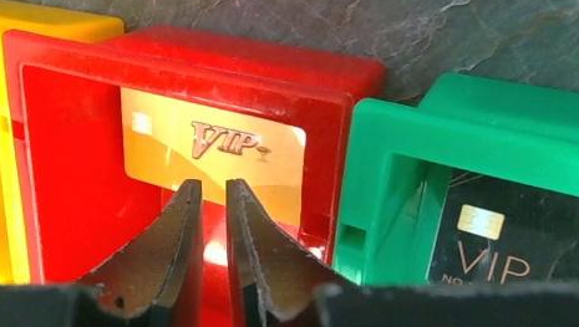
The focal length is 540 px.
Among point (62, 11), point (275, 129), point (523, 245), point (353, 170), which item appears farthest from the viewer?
point (62, 11)

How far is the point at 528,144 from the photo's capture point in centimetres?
11.4

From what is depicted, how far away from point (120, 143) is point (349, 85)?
0.351 feet

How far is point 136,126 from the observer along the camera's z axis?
0.696 feet

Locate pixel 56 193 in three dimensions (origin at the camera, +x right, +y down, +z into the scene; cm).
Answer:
(-8.9, 1.2, 19.8)

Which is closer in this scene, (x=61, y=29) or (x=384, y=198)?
(x=384, y=198)

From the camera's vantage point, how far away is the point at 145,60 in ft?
0.49

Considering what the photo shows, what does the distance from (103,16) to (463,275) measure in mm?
184

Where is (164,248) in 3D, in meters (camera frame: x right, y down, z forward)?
(-0.022, 0.015, 0.092)

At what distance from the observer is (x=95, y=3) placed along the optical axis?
0.24 m

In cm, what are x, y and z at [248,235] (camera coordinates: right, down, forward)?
(-0.8, 1.3, 10.1)

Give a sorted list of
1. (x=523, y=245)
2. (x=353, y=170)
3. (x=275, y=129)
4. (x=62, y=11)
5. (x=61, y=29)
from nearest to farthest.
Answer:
(x=353, y=170) < (x=523, y=245) < (x=275, y=129) < (x=61, y=29) < (x=62, y=11)

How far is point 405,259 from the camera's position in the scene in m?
0.17

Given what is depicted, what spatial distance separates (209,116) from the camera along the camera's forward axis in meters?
0.20

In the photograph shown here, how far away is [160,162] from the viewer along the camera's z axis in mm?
215

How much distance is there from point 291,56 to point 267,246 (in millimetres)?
111

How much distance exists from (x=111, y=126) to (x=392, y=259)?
123mm

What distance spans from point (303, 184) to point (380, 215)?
2.0cm

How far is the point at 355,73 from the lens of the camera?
18.1 cm

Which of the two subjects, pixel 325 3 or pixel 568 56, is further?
pixel 325 3

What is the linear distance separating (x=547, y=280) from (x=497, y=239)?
0.02 m

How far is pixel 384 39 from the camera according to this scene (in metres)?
0.20

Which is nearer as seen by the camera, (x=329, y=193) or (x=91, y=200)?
(x=329, y=193)
